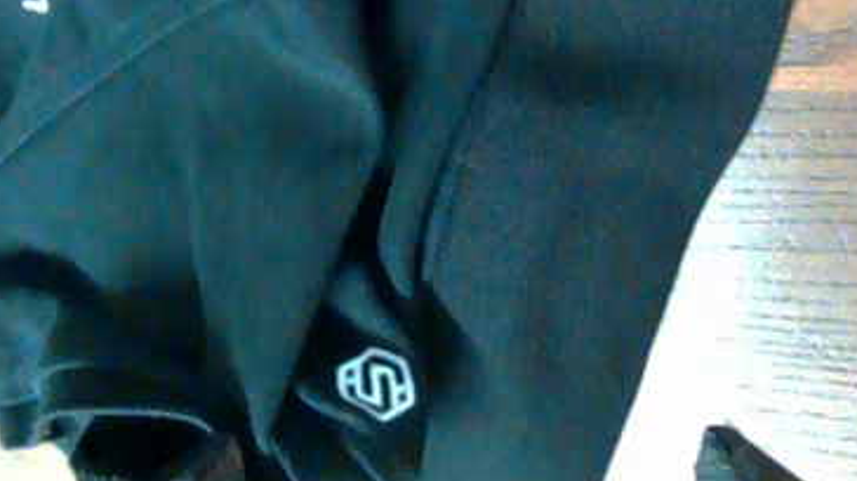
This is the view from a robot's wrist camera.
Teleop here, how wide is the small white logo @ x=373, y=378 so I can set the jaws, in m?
0.016 metres

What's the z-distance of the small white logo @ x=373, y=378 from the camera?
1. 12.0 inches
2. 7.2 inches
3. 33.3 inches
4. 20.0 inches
2

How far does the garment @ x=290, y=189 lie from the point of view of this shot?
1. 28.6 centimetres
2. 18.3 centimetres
2

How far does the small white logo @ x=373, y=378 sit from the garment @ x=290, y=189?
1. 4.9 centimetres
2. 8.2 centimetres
1

